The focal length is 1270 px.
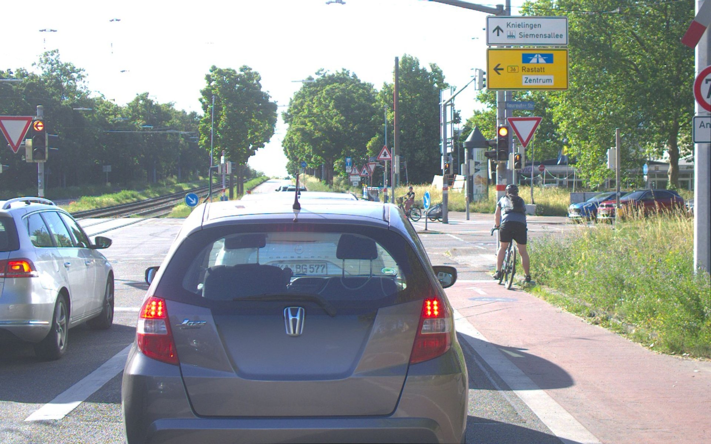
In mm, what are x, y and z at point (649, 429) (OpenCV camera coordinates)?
(1996, 1419, 8544)

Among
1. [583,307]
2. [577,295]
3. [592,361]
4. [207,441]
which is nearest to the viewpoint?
[207,441]

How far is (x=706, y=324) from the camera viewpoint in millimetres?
12931

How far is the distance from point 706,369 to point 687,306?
1.73m

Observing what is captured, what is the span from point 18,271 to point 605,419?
5216mm

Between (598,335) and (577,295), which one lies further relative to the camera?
(577,295)

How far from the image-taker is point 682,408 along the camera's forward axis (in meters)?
9.46

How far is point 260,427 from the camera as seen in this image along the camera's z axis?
5.71 m

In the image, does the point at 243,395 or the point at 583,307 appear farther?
the point at 583,307

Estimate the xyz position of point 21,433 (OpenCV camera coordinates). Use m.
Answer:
(-2.13, 1.37, 8.13)

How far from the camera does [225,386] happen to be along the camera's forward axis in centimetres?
573

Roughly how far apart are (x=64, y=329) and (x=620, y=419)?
531 cm

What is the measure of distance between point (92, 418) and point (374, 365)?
142 inches

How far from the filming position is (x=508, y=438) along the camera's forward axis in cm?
826

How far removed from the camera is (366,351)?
18.9ft

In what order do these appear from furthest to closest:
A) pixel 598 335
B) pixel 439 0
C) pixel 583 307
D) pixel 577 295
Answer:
pixel 439 0
pixel 577 295
pixel 583 307
pixel 598 335

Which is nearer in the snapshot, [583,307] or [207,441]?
[207,441]

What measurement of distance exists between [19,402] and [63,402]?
1.09 ft

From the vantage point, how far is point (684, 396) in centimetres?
1008

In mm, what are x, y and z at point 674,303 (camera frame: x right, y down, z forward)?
(3394, 909, 13408)

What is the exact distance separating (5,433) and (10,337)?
272cm

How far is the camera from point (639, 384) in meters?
10.6

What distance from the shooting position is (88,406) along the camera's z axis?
29.9 ft
